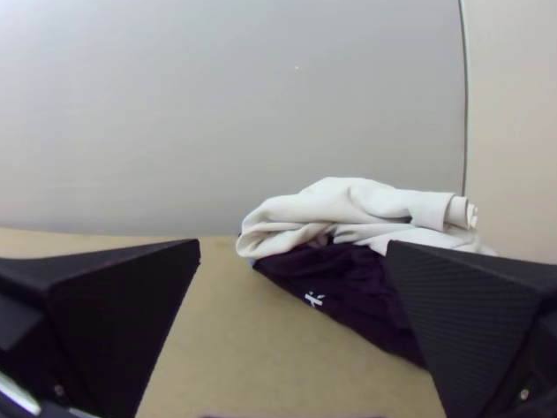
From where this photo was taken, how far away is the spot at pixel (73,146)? ~53.4 cm
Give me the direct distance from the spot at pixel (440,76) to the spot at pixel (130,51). ~70.0 cm
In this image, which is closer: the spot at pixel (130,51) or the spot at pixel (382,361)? the spot at pixel (382,361)
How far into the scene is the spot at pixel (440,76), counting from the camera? ~59.9 cm
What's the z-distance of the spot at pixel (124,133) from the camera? ~54.5 cm
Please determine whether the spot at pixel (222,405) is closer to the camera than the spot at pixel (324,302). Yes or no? yes
